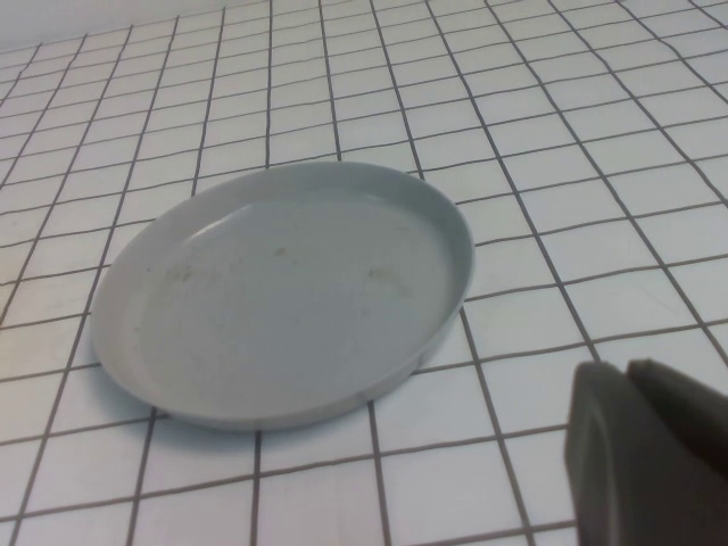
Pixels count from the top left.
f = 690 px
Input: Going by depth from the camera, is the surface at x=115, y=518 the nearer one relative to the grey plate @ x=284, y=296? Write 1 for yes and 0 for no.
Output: 1
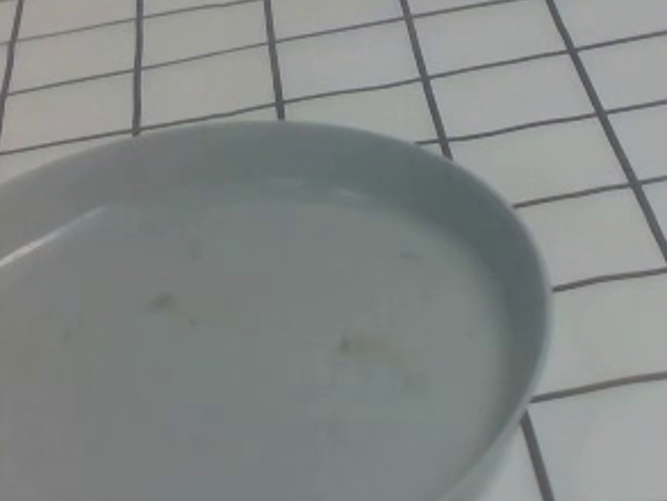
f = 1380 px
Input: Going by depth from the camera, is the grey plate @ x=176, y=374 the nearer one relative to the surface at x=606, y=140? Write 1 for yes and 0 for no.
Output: 1
